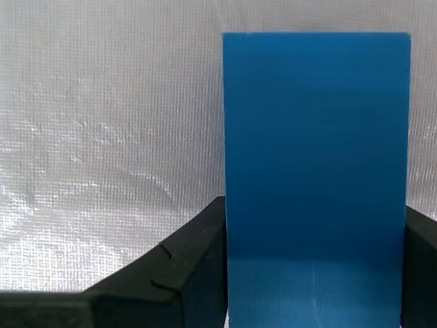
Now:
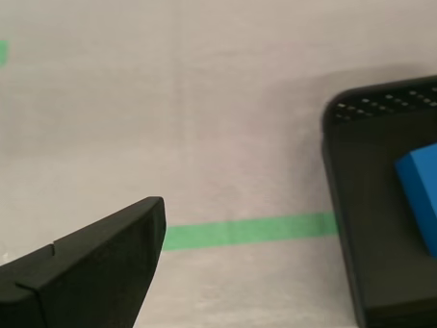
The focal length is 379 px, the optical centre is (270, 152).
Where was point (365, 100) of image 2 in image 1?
out of view
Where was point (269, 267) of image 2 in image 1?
out of view
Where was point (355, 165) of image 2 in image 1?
out of view
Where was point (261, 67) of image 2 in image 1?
out of view
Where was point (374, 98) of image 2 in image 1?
out of view
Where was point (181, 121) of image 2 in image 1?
out of view
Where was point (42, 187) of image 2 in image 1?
out of view
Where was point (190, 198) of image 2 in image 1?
out of view
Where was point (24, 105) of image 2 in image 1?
out of view
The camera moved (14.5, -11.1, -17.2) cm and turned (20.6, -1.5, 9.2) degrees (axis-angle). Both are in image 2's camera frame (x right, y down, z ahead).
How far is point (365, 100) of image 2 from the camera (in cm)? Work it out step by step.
Match in image 1: out of view, so can't triangulate
Depth ~ 28.5 cm
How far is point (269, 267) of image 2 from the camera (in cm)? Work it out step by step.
Match in image 1: out of view, so can't triangulate
Depth ~ 29.8 cm
